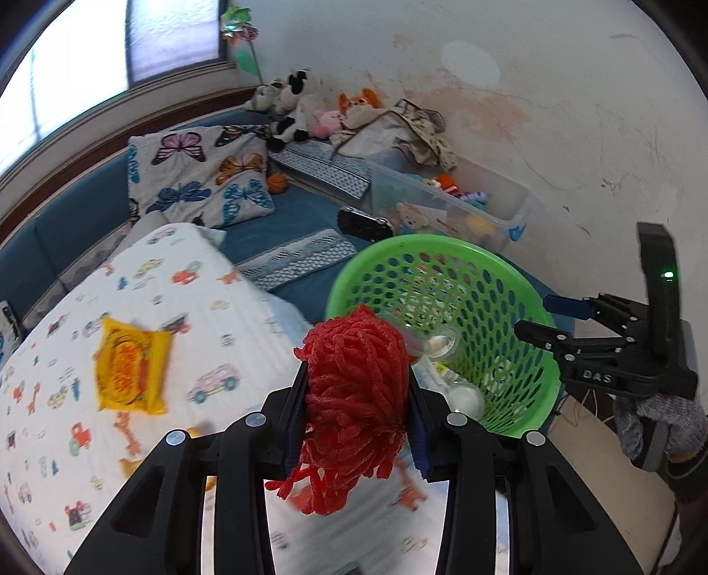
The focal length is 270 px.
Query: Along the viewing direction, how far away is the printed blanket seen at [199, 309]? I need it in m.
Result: The camera is 0.263 m from the printed blanket seen at [199, 309].
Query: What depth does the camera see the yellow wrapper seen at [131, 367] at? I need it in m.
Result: I'd say 0.184 m.
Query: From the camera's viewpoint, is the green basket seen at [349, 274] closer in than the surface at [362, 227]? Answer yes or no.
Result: yes
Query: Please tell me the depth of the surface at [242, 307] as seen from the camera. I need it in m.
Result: About 0.267 m from the camera.
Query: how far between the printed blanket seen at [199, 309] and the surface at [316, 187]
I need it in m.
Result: The distance is about 0.872 m.
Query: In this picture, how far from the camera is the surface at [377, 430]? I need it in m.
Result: About 0.091 m from the camera.
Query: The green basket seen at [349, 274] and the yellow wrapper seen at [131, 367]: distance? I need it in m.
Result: ~0.244 m
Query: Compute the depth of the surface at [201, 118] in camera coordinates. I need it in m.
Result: 0.905 m from the camera.
